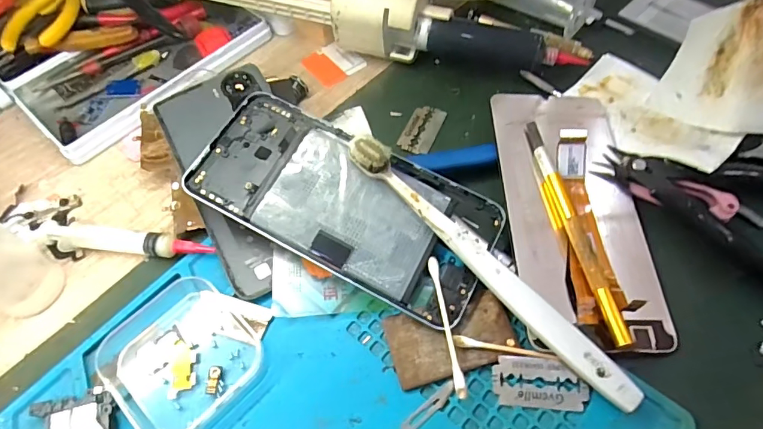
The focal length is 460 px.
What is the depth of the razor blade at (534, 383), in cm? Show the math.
Opposite edges: (492, 380), (589, 389)
True size ≈ 4.6 cm
Size in the image = sqrt((589 - 492)^2 + (389 - 380)^2) = 97 px
Distance from the camera = focal length * true size / size in the image = 460 * 4.6 / 97 = 21.8 cm
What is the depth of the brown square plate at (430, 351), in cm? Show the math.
Opposite edges: (391, 356), (509, 319)
True size ≈ 6.2 cm
Size in the image = sqrt((509 - 391)^2 + (356 - 319)^2) = 124 px
Distance from the camera = focal length * true size / size in the image = 460 * 6.2 / 124 = 23.0 cm
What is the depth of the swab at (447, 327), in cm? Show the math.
Opposite edges: (431, 256), (463, 399)
True size ≈ 7.2 cm
Size in the image = sqrt((463 - 431)^2 + (399 - 256)^2) = 147 px
Distance from the camera = focal length * true size / size in the image = 460 * 7.2 / 147 = 22.5 cm
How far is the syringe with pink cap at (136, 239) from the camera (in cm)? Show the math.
Opposite edges: (41, 236), (214, 247)
True size ≈ 10.1 cm
Size in the image = sqrt((214 - 41)^2 + (247 - 236)^2) = 173 px
Distance from the camera = focal length * true size / size in the image = 460 * 10.1 / 173 = 26.9 cm
